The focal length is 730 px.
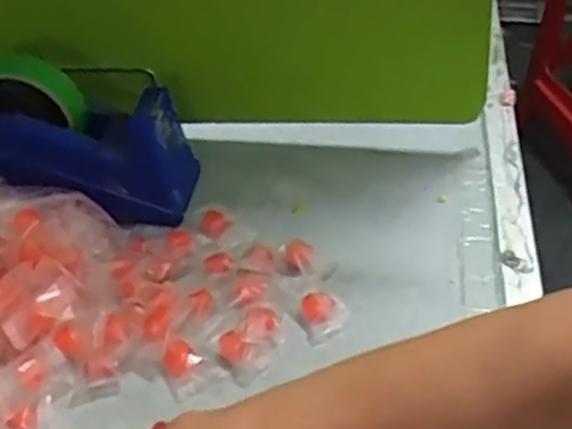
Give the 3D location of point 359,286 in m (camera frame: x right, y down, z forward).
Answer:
(0.053, 0.052, 0.532)

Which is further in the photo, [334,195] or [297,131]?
[297,131]

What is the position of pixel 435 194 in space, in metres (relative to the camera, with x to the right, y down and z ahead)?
(0.122, -0.016, 0.602)

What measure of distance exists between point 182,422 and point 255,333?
0.391ft

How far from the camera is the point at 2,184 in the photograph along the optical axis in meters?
0.561

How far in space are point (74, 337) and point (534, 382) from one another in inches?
12.27

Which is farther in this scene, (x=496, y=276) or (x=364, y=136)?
(x=364, y=136)

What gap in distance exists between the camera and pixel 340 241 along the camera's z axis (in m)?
0.564

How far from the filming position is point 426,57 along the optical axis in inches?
23.06

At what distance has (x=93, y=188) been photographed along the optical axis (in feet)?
1.902

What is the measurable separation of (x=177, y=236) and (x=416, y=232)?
186 millimetres

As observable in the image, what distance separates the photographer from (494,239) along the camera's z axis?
0.559 metres

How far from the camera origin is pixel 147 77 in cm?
63.1

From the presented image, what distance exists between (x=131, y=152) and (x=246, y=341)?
179 mm

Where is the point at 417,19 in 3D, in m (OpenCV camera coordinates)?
(0.095, -0.141, 0.537)

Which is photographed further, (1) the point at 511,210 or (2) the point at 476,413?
(1) the point at 511,210

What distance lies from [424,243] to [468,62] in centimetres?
14.7

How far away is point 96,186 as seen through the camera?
57.8 centimetres

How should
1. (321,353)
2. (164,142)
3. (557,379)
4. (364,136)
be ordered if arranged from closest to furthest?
(557,379) < (321,353) < (164,142) < (364,136)

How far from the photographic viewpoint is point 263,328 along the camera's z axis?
0.492m

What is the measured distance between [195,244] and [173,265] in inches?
1.21

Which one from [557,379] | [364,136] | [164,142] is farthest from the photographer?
[364,136]

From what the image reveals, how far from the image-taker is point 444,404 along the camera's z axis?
0.314m
